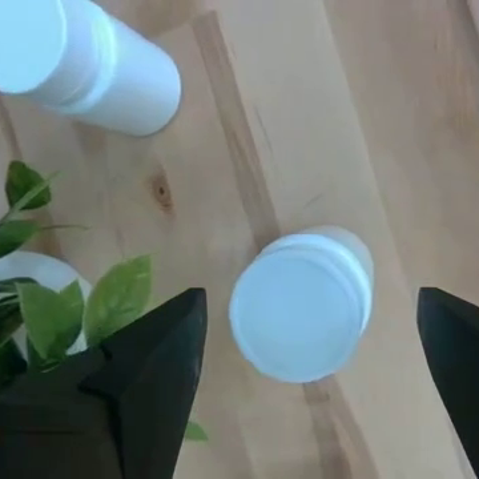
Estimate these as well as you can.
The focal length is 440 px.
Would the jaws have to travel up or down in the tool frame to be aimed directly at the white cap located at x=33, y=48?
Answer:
up
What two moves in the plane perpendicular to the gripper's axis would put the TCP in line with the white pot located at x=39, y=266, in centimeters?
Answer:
12 left; 3 down
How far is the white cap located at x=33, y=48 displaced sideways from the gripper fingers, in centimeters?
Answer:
8 left
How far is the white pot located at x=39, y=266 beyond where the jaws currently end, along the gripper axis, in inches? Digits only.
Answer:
4
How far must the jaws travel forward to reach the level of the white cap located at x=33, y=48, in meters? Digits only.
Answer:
0.04
